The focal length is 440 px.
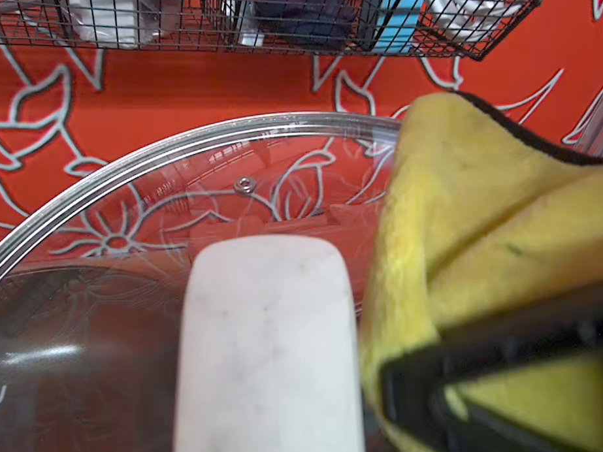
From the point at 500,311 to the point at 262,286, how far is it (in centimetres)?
5.5

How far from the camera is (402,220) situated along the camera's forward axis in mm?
121

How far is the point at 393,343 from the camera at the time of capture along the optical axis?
0.367 ft

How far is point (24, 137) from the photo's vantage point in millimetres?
430

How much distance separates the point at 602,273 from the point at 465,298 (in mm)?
27

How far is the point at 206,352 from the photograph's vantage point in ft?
0.291

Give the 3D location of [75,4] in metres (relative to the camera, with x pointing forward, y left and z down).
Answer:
(0.255, 0.135, -0.123)

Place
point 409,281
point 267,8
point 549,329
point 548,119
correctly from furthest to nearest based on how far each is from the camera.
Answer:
point 548,119, point 267,8, point 409,281, point 549,329

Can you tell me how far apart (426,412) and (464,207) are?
0.051m

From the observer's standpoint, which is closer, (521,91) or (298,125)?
(298,125)

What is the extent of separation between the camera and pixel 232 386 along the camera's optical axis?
0.282ft

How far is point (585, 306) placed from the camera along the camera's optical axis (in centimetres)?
8.8

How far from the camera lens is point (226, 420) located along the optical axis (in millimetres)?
83

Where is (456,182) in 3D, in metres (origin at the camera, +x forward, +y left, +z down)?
(0.127, -0.043, -0.011)

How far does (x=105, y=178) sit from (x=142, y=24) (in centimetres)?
16.2

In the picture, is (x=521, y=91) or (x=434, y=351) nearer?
(x=434, y=351)

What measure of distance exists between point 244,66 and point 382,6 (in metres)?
0.189

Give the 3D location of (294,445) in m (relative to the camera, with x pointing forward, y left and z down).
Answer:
(0.081, 0.001, 0.038)

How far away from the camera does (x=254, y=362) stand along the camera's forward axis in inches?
3.50

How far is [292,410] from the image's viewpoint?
0.084 meters

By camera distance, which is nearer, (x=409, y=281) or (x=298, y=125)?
(x=409, y=281)

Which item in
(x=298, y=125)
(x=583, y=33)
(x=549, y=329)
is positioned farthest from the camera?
(x=583, y=33)

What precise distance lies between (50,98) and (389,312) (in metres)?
0.434
